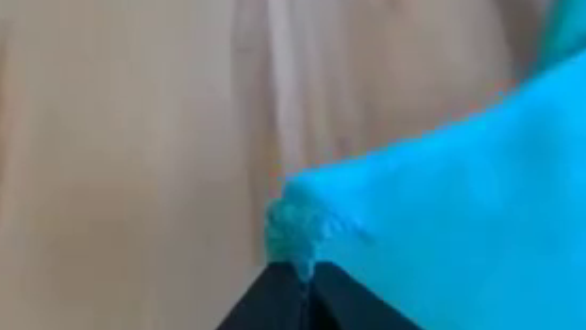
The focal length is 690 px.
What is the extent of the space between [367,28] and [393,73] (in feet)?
0.080

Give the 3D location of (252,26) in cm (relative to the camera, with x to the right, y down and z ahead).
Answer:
(-1.6, -5.4, 27.2)

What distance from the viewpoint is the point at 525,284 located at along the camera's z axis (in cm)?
20.9

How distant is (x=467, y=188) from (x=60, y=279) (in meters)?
0.131

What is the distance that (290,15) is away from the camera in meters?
0.276

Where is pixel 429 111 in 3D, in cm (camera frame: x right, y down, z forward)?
(4.8, -1.9, 25.2)

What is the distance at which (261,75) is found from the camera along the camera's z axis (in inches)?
10.16

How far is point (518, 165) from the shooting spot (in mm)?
231

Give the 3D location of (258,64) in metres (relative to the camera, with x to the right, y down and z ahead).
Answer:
(-0.013, -0.037, 0.261)

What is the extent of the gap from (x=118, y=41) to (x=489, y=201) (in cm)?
14.8

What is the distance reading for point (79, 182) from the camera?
22.7 cm

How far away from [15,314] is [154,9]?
134mm

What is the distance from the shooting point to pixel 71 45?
0.262 metres

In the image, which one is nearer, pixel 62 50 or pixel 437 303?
pixel 437 303

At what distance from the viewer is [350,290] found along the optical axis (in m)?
0.094

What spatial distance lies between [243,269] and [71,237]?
0.056 m

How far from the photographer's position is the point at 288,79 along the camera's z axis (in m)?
0.258

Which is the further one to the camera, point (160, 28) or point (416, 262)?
point (160, 28)

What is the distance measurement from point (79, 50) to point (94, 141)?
45mm

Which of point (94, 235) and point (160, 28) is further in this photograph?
point (160, 28)

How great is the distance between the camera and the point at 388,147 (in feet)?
0.776
